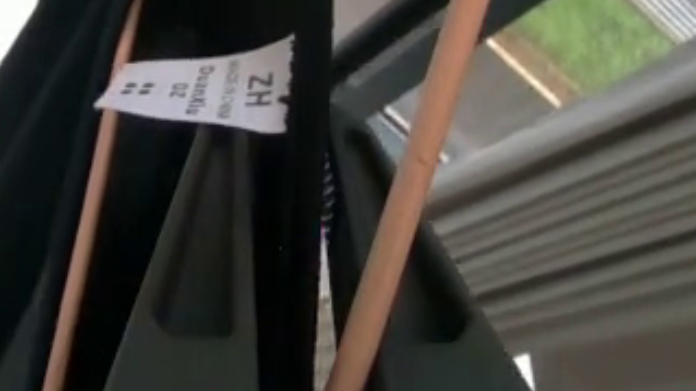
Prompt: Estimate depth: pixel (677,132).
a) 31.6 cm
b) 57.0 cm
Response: b

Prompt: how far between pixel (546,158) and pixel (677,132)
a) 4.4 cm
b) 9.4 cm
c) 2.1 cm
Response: b

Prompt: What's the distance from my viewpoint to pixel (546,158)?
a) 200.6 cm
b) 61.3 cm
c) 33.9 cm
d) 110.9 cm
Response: b

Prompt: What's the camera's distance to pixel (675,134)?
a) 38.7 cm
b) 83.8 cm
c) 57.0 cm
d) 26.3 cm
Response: c

